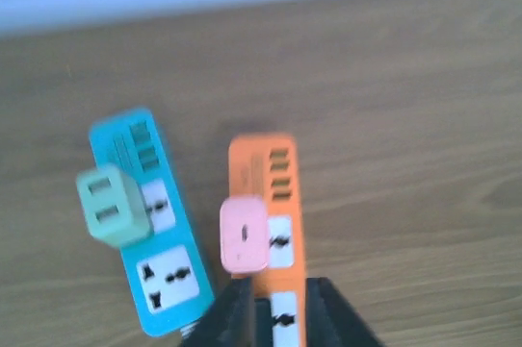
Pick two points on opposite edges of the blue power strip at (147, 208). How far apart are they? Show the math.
Real size ≈ 15.9 cm
Endpoints: (119, 114), (182, 326)
Apparent size = √((182 − 119)² + (326 − 114)²) = 221 px
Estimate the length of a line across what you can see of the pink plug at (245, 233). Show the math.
Real size ≈ 2.7 cm
Endpoints: (221, 235), (268, 233)
Apparent size = √((268 − 221)² + (235 − 233)²) = 47 px
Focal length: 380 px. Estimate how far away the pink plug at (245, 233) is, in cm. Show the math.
Depth = focal length × real size / apparent size = 380 × 2.7 / 47 = 21.8 cm
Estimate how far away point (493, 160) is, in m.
0.306
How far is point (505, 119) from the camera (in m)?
0.319
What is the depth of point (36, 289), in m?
0.272
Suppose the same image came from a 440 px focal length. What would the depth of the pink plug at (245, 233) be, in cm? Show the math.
Depth = focal length × real size / apparent size = 440 × 2.7 / 47 = 25.3 cm
